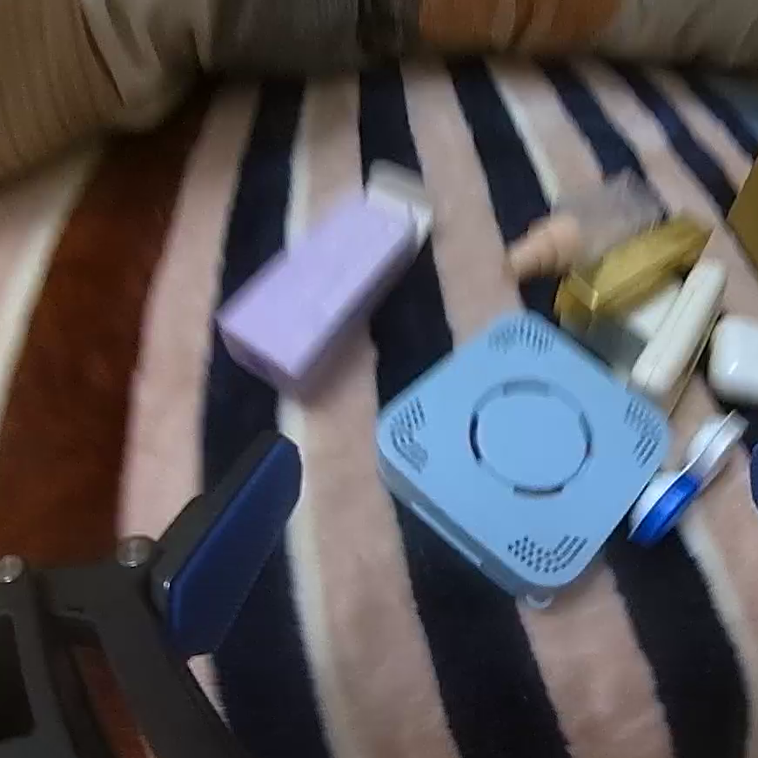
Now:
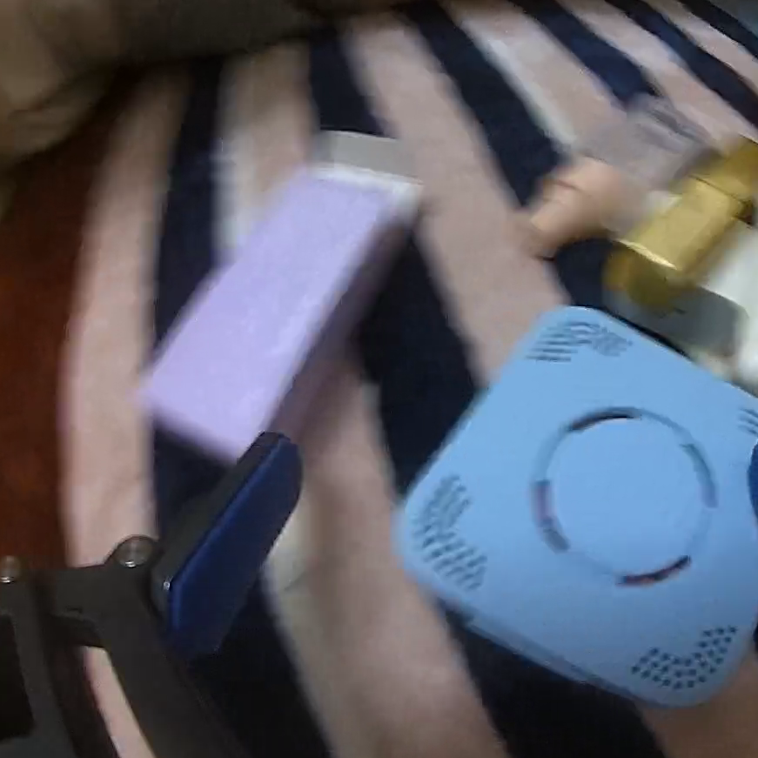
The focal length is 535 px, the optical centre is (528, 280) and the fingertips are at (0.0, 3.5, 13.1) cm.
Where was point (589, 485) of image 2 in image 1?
[506, 426]
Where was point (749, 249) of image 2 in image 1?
[669, 296]
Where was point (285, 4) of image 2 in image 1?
[352, 47]
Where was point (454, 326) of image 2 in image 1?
[445, 320]
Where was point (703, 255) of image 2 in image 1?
[629, 295]
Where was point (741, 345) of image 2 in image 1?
[638, 360]
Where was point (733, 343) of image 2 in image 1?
[636, 359]
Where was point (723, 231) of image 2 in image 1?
[656, 280]
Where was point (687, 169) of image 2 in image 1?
[639, 232]
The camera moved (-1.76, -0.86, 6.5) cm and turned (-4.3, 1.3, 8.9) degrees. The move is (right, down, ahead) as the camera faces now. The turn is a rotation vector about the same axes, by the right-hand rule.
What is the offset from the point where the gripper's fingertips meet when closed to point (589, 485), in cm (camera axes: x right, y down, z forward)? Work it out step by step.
Same point in image 1: (506, 426)
Lens distortion: small
Corrected for the turn = (506, 426) rotated by (4.3, -1.3, -8.9) degrees = (514, 386)
Shift in y = 386 - 485 = -99 px
Pixels from centre = 386 - 280 = 106 px
Depth = (focal length * move down - pixels from centre * move ahead) / shift = (535 * (-0.86) - 106 * 6.5) / (-99) = (-460.1 - 689) / (-99) = -1149.1 / (-99) = 11.6 cm
Right of the camera: about 1.4 cm
Down from the camera: about 4.7 cm
Offset = (right, down, depth) - fingertips = (1.4, 4.7, 11.6) - (0.0, 3.5, 13.1) = (1.4, 1.2, -1.5) cm
If I closed now, would that point be between the fingertips? yes
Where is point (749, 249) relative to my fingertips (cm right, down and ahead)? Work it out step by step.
Same point in image 1: (669, 296)
Lens distortion: too large to triangulate
Depth: about 16.7 cm
Right of the camera: about 7.4 cm
Down from the camera: about -1.0 cm
Offset = (right, down, depth) - fingertips = (7.4, -1.0, 16.7) - (0.0, 3.5, 13.1) = (7.4, -4.5, 3.6) cm
If I closed now, would that point be between the fingertips? no
